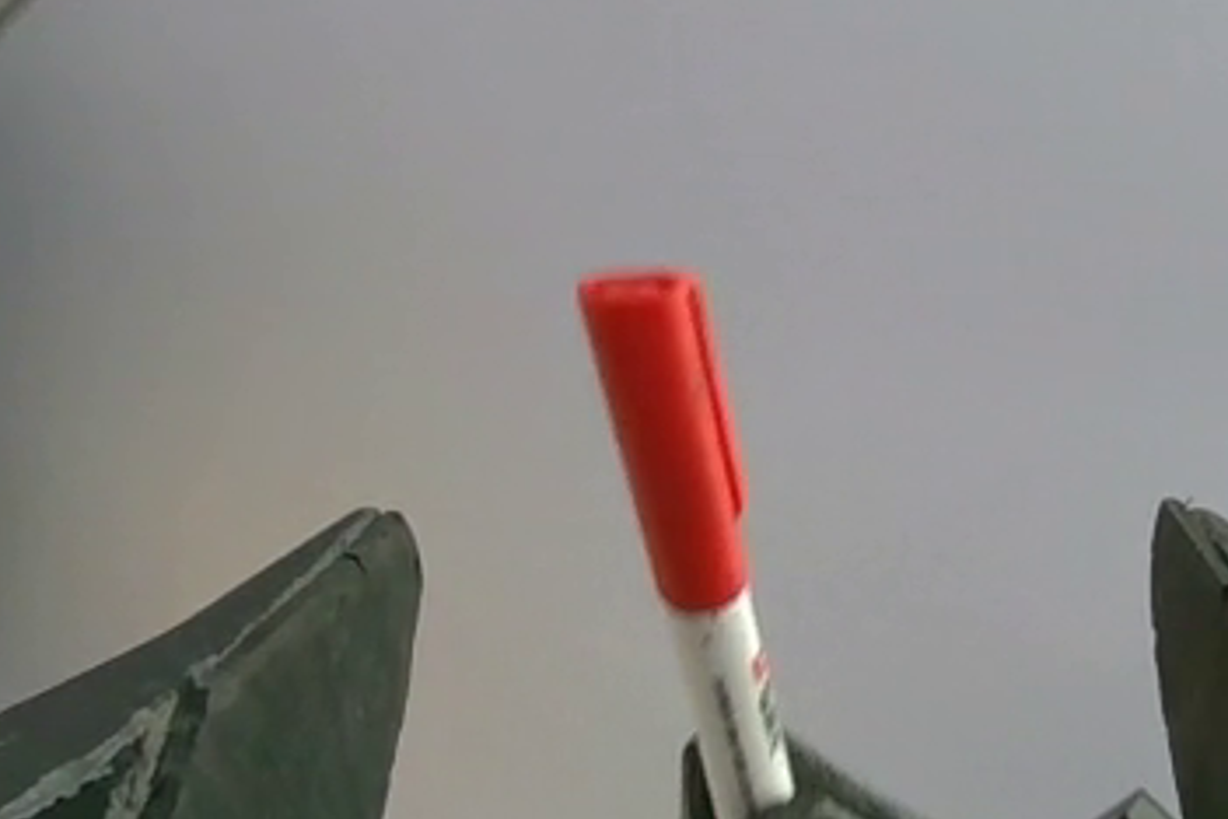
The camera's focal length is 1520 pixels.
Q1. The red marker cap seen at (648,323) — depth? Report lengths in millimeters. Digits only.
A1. 158

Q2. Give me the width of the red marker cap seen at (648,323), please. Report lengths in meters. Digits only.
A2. 0.012

